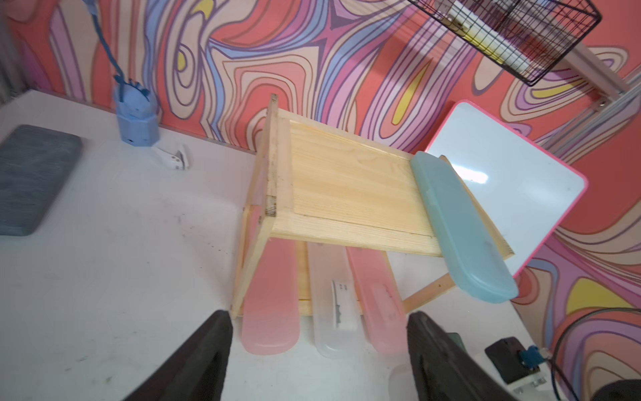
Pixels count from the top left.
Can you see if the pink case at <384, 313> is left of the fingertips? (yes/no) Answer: no
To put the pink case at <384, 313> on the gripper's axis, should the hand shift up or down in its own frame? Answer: Move down.
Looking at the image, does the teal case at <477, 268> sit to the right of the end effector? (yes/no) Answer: yes
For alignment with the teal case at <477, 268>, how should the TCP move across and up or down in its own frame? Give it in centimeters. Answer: It's 15.6 centimeters to the right and 7.2 centimeters down in the gripper's frame.
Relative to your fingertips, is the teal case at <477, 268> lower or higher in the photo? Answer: The teal case at <477, 268> is higher in the photo.
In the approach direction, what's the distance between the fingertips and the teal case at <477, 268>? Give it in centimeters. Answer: Close to 10.8 centimeters.
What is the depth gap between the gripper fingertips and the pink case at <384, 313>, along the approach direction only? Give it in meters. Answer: 0.188 meters ahead.
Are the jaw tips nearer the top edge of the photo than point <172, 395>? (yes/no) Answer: Yes.
